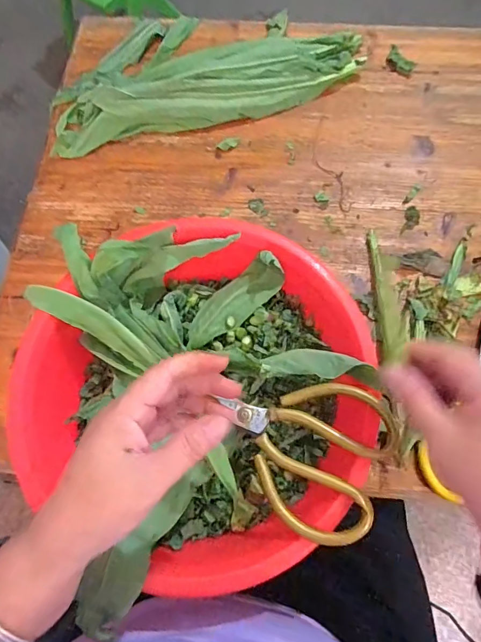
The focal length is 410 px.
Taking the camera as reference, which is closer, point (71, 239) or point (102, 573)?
point (102, 573)

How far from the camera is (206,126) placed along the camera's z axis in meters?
0.552

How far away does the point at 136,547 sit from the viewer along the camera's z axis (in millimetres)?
302

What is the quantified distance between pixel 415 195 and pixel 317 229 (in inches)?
5.25

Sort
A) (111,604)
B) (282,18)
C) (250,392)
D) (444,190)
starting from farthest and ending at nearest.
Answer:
(282,18) → (444,190) → (250,392) → (111,604)

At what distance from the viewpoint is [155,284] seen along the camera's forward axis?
0.413 metres

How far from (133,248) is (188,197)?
0.176 m

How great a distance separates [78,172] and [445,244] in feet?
1.522

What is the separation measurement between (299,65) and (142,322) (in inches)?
15.87

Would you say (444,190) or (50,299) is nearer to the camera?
(50,299)

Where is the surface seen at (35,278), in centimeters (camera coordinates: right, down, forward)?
(-24.6, -5.1, 49.2)

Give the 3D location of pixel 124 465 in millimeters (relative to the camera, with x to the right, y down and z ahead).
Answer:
(-63, 78, 222)

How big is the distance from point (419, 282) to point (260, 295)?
208mm

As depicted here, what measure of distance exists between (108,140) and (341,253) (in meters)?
0.335

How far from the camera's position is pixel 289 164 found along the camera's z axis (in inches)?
20.67

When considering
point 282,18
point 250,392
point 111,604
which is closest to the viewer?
point 111,604

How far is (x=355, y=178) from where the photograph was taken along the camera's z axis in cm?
51.9

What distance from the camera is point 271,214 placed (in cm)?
50.4

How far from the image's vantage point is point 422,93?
0.552 metres

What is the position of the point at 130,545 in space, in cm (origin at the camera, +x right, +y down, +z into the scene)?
(-8.1, 16.5, 30.1)

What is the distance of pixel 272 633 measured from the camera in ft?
1.076

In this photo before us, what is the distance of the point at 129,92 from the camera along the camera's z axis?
51.3cm

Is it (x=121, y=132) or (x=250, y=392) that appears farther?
(x=121, y=132)
